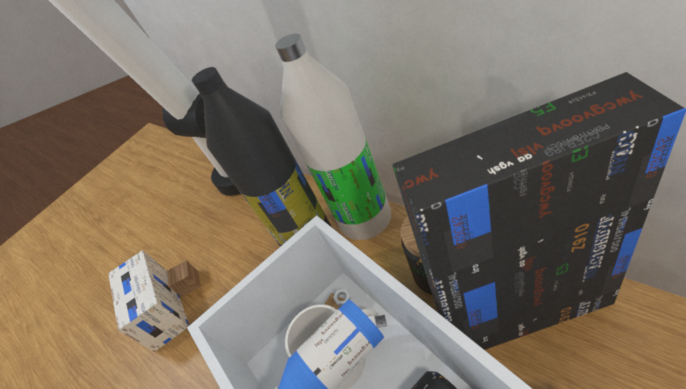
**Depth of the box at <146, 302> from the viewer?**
Approx. 55.8 centimeters.

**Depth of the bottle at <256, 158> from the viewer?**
Approx. 47.5 centimeters.

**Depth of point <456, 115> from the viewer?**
Approx. 63.8 centimeters.

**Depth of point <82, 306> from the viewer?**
Approx. 71.0 centimeters.

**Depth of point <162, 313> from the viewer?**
Approx. 56.6 centimeters.

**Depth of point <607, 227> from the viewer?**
Approx. 33.2 centimeters.

